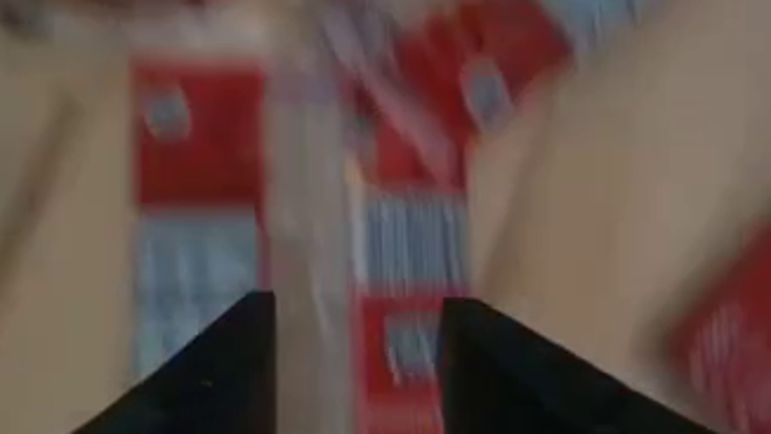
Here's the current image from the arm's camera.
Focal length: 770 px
so is the red-and-silver bag at (x=187, y=218) left of the tool tip or what
(A) Yes
(B) No
A
Along the gripper's pointing direction, how far is the fingertip plane from the red-and-silver bag at (x=187, y=218)?
(A) 58mm
(B) 27mm
(C) 265mm
(D) 124mm
D
